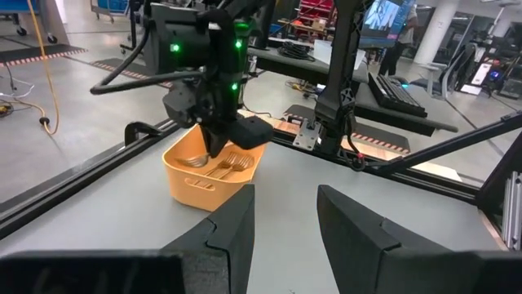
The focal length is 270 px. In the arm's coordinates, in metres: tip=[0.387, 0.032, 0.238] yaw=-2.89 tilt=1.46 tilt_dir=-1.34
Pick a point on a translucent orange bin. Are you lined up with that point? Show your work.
Translucent orange bin: pixel (201, 191)
Going straight down, the gripper lands: below the image
Offset right in the image: about -0.067 m
Offset up in the image: about 0.222 m
Image right, in the arm's axes = (cos(yaw), sin(yaw)) = (cos(-2.89), sin(-2.89)) = (-0.969, -0.249)
Image up, in the arm's axes = (-sin(yaw), cos(yaw)) = (0.249, -0.969)
Move = offset right * image right + offset up * image up = -0.067 * (-0.969, -0.249) + 0.222 * (0.249, -0.969) = (0.120, -0.198) m
Target = tip + move = (0.387, 0.032) + (0.120, -0.198) = (0.507, -0.166) m
Length of the move = sqrt(0.120^2 + (-0.198)^2) = 0.232 m
Lined up (within 0.02 m)? 0.232 >= 0.02, so no
